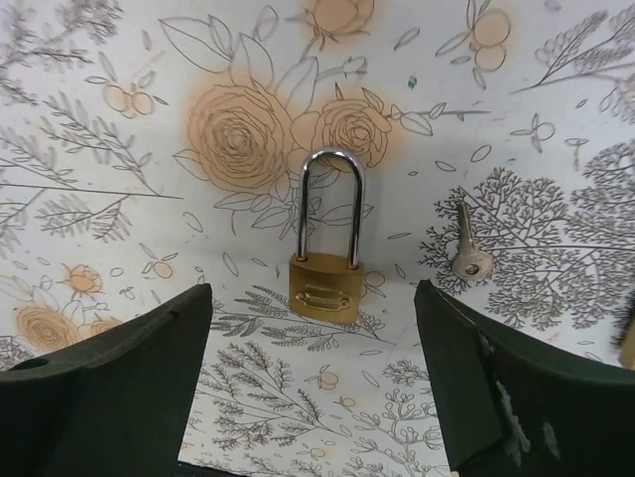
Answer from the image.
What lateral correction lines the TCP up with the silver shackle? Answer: right by 5 millimeters
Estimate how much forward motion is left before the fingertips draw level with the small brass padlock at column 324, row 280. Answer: around 8 millimeters
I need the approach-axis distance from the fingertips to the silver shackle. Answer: around 33 millimeters
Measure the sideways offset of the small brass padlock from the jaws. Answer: right by 4 millimeters
